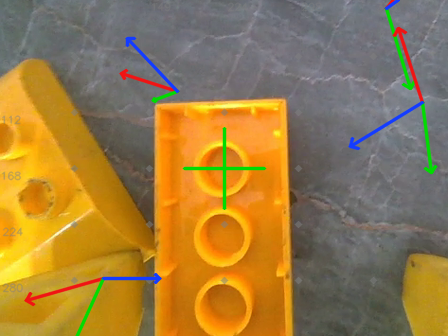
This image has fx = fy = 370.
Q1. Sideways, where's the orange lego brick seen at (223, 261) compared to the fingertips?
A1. Left: 12 millimetres.

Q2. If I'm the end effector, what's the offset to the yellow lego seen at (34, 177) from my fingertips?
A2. Left: 55 millimetres, up: 27 millimetres, forward: 1 millimetre.

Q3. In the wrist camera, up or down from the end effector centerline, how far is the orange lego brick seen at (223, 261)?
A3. Up: 8 millimetres.

